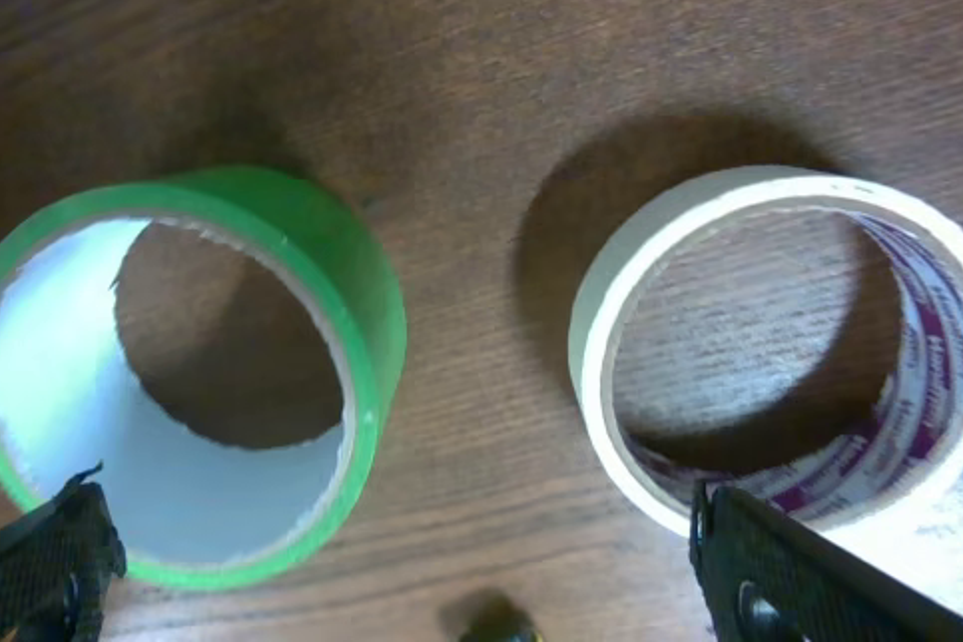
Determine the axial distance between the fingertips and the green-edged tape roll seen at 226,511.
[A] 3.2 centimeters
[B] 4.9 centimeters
[B] 4.9 centimeters
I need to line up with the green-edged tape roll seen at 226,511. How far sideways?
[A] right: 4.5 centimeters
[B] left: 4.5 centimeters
[B] left: 4.5 centimeters
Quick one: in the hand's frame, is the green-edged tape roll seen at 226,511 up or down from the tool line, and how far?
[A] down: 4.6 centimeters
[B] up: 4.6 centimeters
[A] down: 4.6 centimeters
